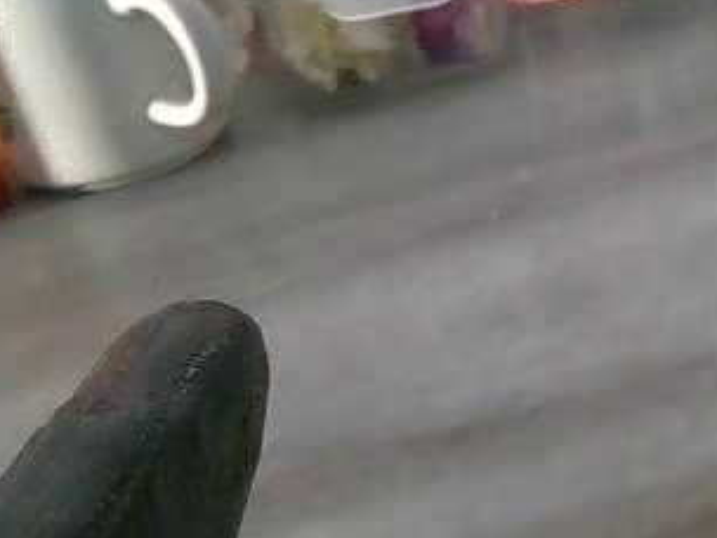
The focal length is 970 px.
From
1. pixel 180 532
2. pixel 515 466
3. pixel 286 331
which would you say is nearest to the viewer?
pixel 180 532

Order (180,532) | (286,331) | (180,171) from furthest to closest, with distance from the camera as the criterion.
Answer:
(180,171)
(286,331)
(180,532)

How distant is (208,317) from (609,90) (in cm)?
27.9

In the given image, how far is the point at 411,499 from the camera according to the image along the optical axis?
17.6 centimetres

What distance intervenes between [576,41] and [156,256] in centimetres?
20.7

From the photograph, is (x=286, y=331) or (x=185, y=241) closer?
(x=286, y=331)

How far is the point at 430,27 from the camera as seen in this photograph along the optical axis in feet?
1.246

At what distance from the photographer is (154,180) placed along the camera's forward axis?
35.1 centimetres

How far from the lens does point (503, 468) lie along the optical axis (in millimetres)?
177

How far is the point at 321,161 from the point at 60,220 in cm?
8.7

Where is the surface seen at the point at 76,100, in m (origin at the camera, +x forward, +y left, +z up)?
(0.335, 0.091, 0.055)

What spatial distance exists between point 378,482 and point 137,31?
202mm

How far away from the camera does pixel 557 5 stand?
45.2 cm

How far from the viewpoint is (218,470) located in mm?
88

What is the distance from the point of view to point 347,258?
267mm

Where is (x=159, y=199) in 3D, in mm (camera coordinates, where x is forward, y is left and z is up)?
(334, 65, 23)

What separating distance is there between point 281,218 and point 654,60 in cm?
16.5

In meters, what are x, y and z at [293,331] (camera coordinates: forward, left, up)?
(0.238, 0.015, -0.015)

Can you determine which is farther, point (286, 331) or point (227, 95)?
point (227, 95)

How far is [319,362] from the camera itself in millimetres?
223

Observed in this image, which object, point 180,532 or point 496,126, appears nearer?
point 180,532

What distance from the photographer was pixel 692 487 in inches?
6.34

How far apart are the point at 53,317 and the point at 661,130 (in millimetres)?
190
